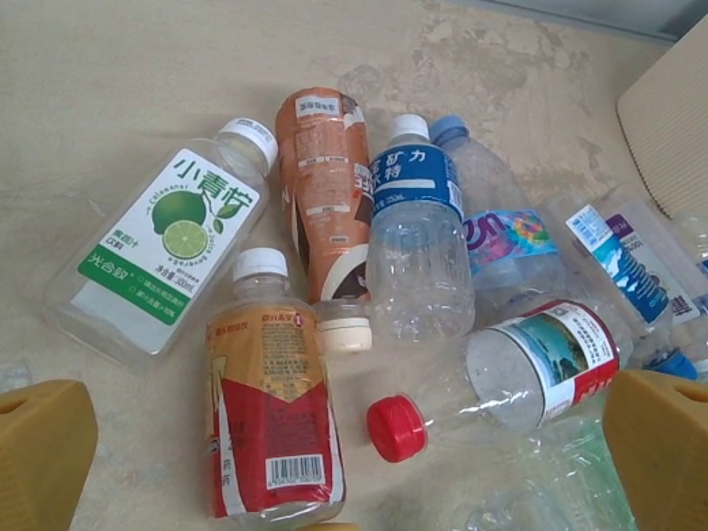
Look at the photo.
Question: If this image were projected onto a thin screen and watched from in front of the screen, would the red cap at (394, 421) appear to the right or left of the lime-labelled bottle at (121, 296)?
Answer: Right.

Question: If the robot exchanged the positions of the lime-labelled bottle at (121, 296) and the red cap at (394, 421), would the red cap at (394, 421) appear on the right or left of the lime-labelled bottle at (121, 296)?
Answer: Left.

